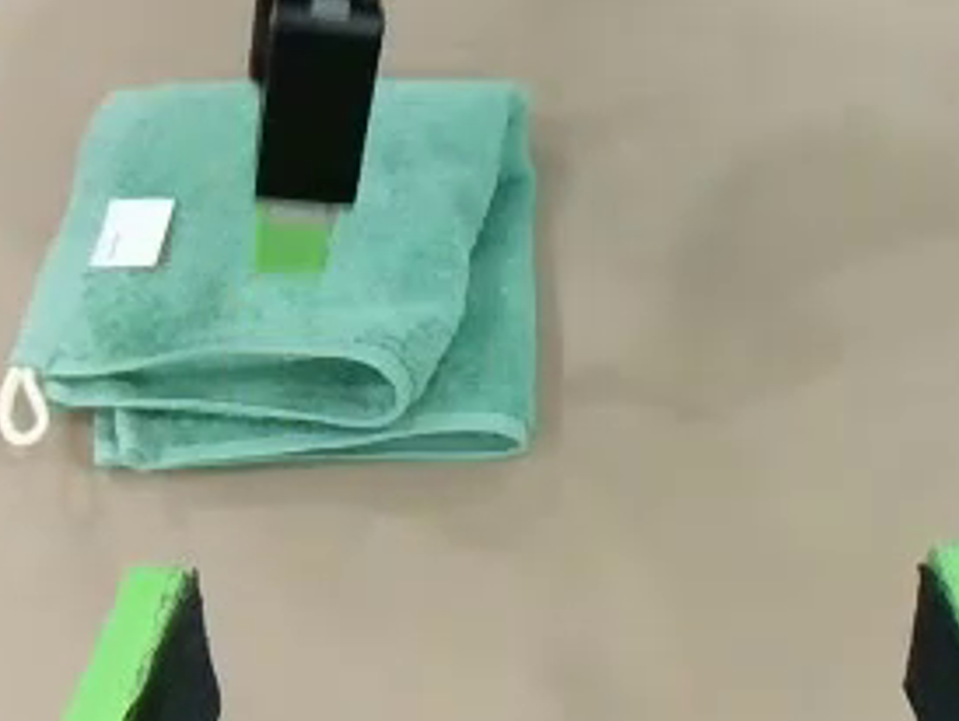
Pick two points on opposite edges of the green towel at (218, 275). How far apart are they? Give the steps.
True size ≈ 20.6 cm
Opposite edges: (38, 279), (532, 270)
Apparent size = sqrt((532 - 38)^2 + (279 - 270)^2) = 494 px
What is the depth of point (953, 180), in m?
0.55
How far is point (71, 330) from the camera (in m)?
0.48
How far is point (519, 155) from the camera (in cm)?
53.9
